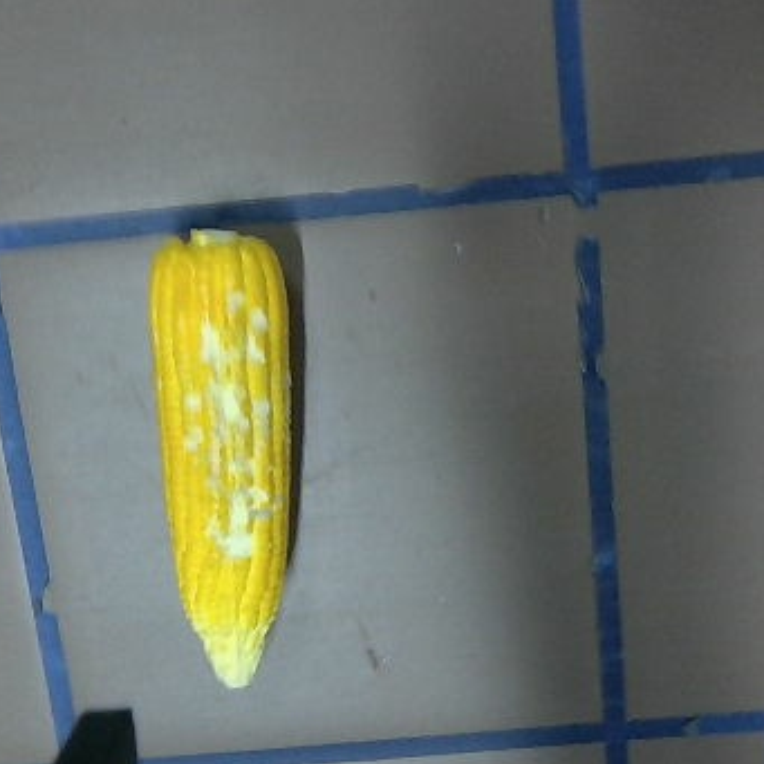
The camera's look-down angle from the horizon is 76 deg.
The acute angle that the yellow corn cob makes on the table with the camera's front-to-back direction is 1 deg.
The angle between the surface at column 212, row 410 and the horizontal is 2 deg.
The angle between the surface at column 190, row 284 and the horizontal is 19 deg.
